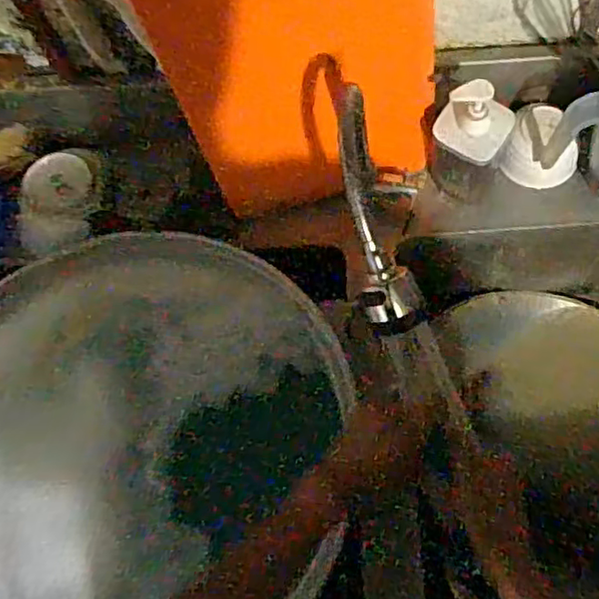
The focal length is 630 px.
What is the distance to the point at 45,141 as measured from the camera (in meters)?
0.797

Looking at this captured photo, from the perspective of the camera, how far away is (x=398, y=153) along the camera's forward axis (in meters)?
0.712

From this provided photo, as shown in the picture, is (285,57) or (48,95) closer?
(285,57)

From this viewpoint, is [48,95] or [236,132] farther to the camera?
[48,95]

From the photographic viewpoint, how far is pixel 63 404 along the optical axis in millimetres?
715

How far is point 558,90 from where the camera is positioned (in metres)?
0.705

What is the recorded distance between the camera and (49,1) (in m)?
0.662

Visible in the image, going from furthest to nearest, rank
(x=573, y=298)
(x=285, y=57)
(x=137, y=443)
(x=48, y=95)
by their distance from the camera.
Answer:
(x=573, y=298) → (x=48, y=95) → (x=137, y=443) → (x=285, y=57)

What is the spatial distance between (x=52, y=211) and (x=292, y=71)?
1.078ft

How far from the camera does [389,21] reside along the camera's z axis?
24.06 inches

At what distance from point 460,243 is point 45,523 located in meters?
0.550

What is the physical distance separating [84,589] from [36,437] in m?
0.159

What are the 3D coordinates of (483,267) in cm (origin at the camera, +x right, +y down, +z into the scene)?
(24.8, -4.4, 81.2)

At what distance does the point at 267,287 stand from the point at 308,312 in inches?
2.11

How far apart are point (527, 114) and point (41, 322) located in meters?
0.601

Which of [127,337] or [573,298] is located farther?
[573,298]

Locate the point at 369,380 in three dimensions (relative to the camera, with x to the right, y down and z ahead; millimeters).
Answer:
(81, 89, 706)

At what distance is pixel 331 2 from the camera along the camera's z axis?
0.593m

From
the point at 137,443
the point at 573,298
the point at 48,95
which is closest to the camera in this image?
the point at 137,443

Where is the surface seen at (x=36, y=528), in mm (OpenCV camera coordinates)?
(-252, 223, 678)

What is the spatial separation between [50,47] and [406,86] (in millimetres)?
390

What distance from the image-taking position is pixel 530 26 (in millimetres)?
657

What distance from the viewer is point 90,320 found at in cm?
73.1
